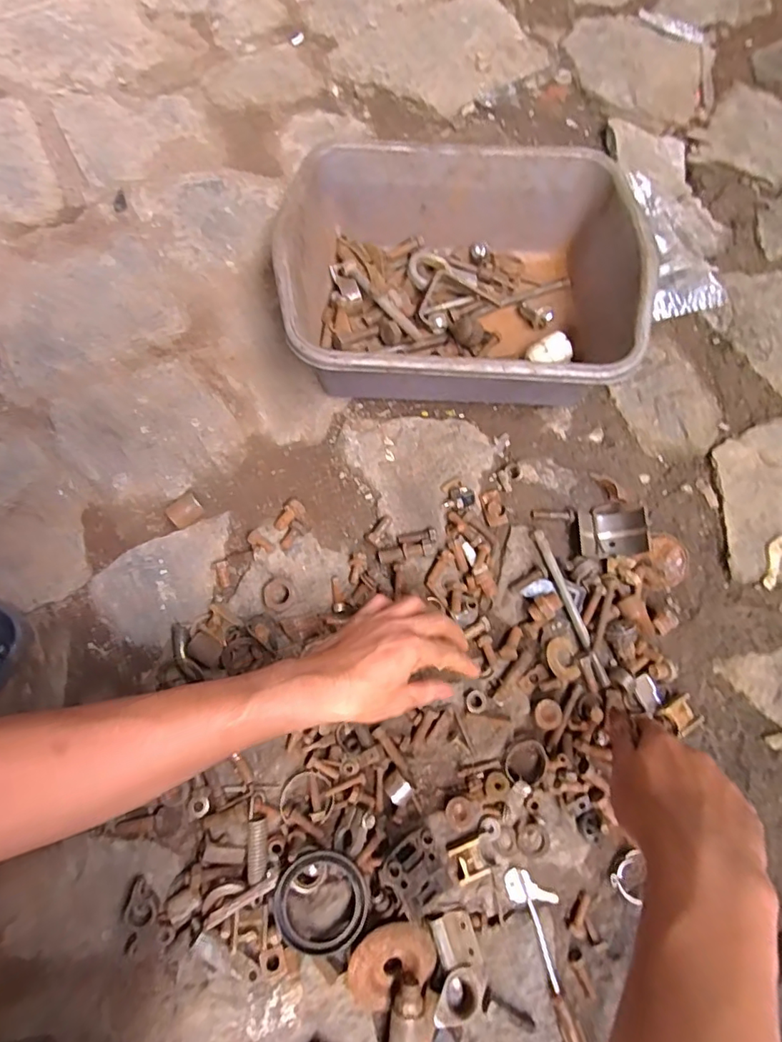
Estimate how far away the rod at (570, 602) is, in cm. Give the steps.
Edges: (542, 532), (599, 685)
Physical size ~ 15.9 cm
Size in pixels = sqrt((599 - 542)**2 + (685 - 532)**2) = 163 px
Focal length ~ 520 px
Depth = focal length * physical size / size in pixels = 520 * 15.9 / 163 = 50.7 cm
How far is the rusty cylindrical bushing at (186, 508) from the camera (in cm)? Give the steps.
Edges: (169, 522), (199, 501)
Physical size ~ 3.6 cm
Size in pixels = sqrt((199 - 169)**2 + (522 - 501)**2) = 37 px
Depth = focal length * physical size / size in pixels = 520 * 3.6 / 37 = 50.6 cm
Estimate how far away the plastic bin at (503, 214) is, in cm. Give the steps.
Edges: (272, 264), (659, 264)
Physical size ~ 40.3 cm
Size in pixels = 659 - 272 = 387 px
Depth = focal length * physical size / size in pixels = 520 * 40.3 / 387 = 54.1 cm
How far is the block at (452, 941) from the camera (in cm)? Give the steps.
Edges: (447, 912), (463, 967)
Physical size ~ 4.7 cm
Size in pixels = sqrt((463 - 447)**2 + (967 - 912)**2) = 57 px
Depth = focal length * physical size / size in pixels = 520 * 4.7 / 57 = 42.9 cm
